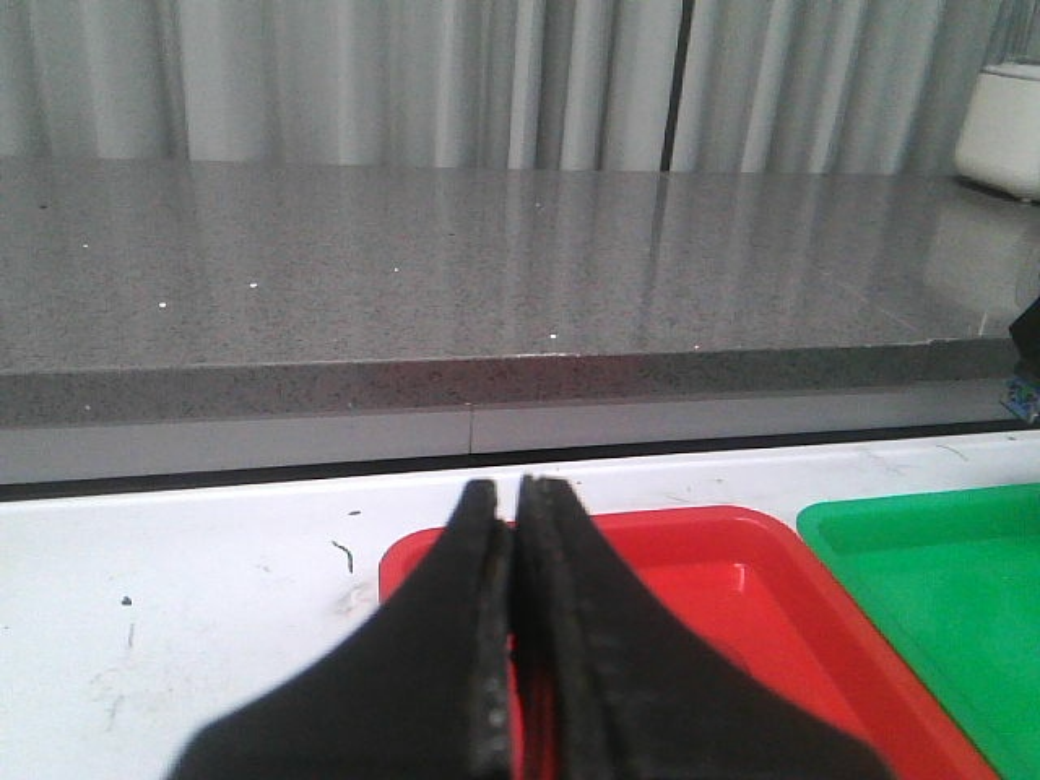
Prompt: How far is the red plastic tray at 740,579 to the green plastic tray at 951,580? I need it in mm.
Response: 137

